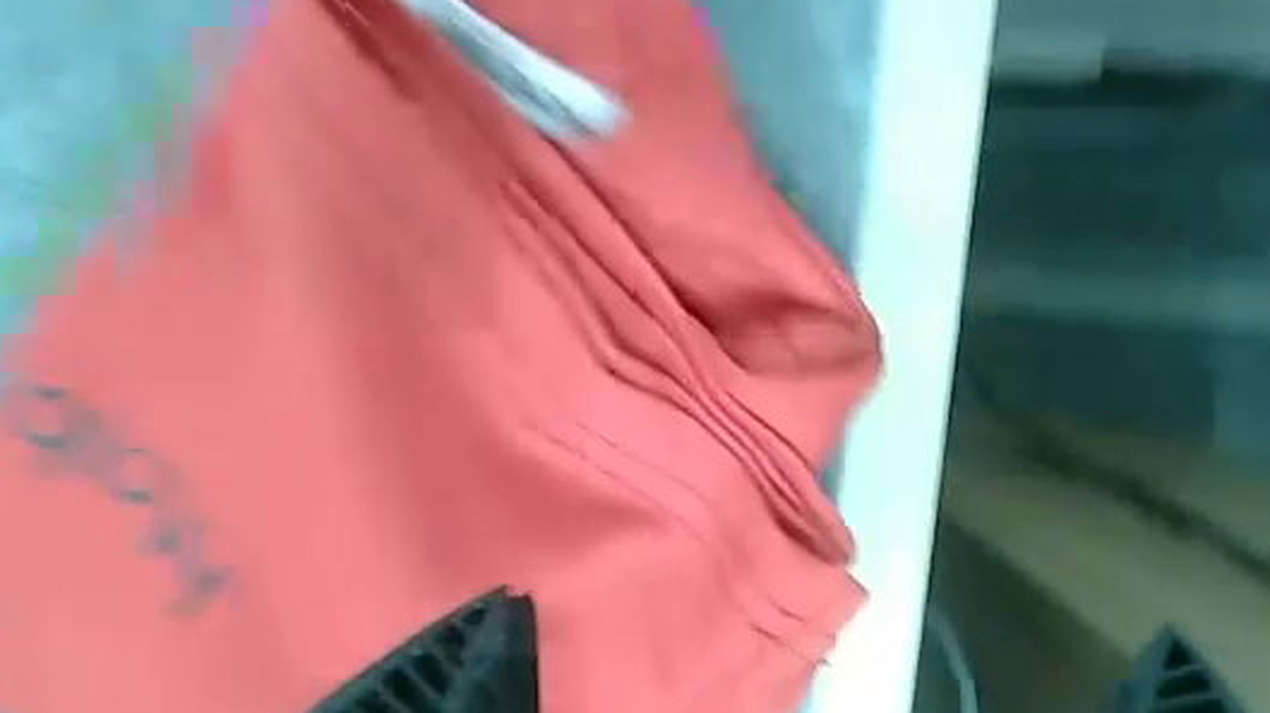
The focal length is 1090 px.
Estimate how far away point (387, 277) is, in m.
0.20
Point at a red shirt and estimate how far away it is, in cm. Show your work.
Pixel: (402, 394)
Edge pixels: (139, 222), (798, 704)
Size in the image = √((798 - 139)² + (704 - 222)²) = 816 px
Real size ≈ 15.4 cm
Depth = focal length × real size / size in the image = 1090 × 15.4 / 816 = 20.6 cm
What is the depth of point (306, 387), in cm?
20.5
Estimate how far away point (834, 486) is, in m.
0.23
